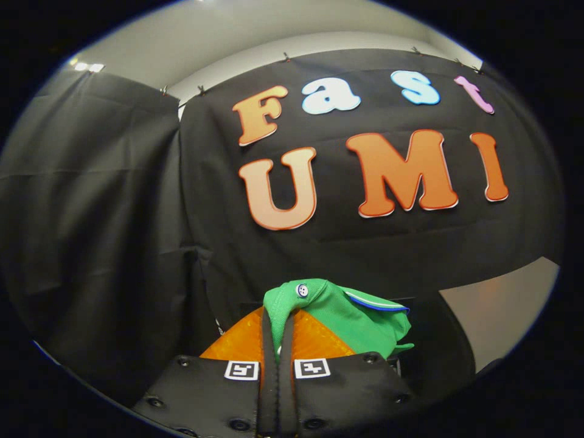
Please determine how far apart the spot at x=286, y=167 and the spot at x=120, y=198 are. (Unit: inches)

31.2

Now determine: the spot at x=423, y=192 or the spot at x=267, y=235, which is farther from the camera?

spot at x=267, y=235

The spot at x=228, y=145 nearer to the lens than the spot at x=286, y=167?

No

